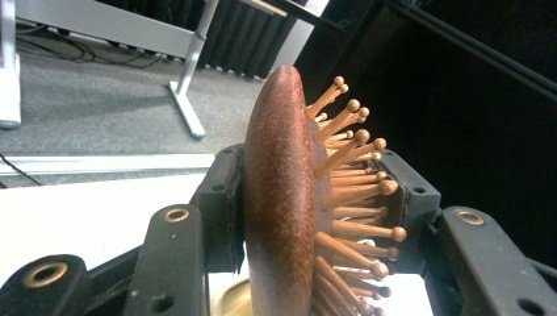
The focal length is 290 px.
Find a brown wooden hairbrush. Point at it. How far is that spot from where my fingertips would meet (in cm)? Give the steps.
Where the fingertips would meet: at (302, 177), depth ≈ 11.4 cm
Brown wooden hairbrush: at (302, 237), depth ≈ 7.1 cm
Forward = object depth - fingertip depth = 7.1 - 11.4 = -4.3 cm
Right of the fingertips ≈ -0.4 cm
Down from the fingertips ≈ 1.2 cm
Total distance = √(forward² + right² + down²) = √((-4.3)² + (-0.4)² + 1.2²) = 4.5 cm
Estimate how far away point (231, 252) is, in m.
0.083
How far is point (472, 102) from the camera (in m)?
0.989
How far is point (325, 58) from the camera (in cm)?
129.8
